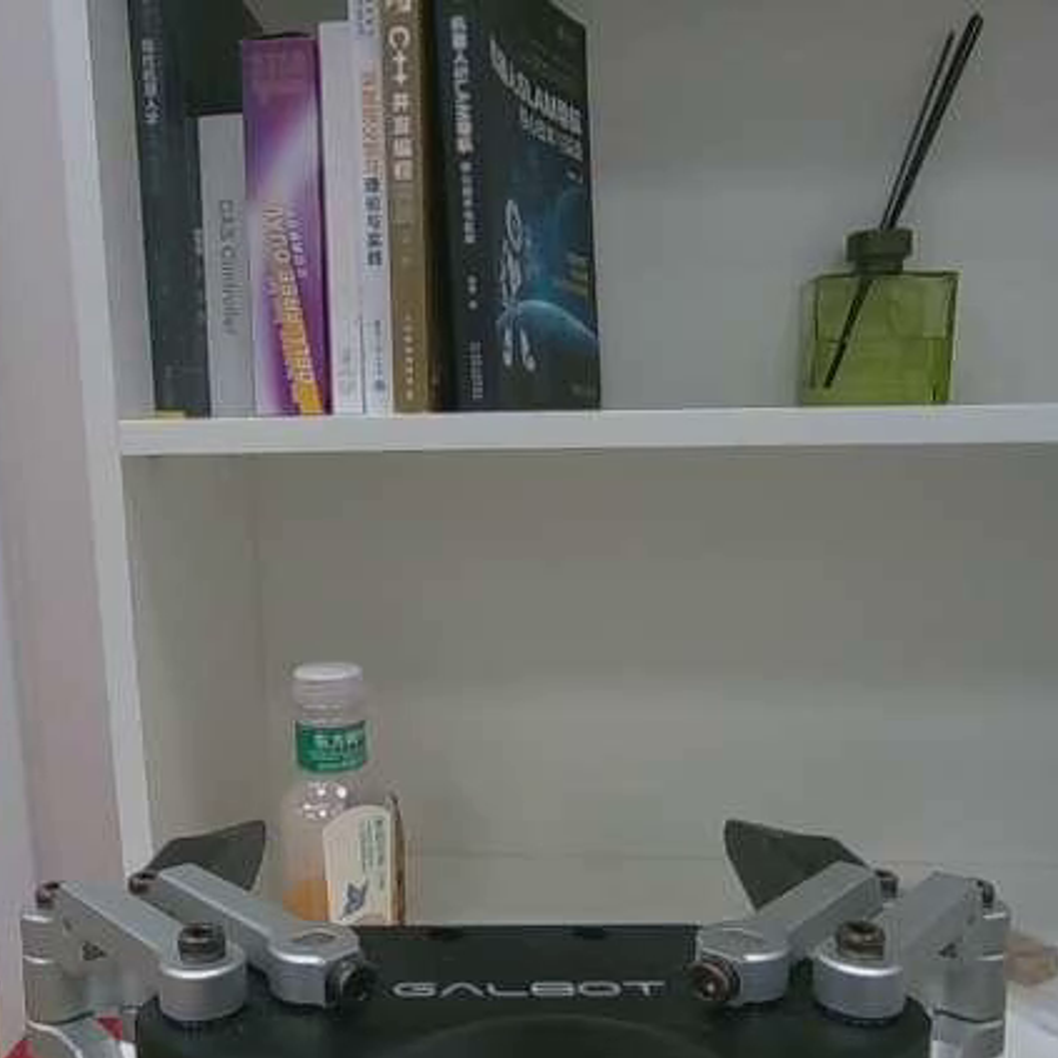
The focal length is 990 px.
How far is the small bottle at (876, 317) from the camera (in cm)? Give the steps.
Actual size ≈ 9.5 cm
Endpoints: (806, 313), (953, 322)
Size in the image = √((953 - 806)² + (322 - 313)²) = 147 px
Distance = focal length · actual size / size in the image = 990 · 9.5 / 147 = 64.0 cm
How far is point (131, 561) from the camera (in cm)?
52.1
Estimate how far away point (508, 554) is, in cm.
74.4
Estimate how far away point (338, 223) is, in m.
0.54
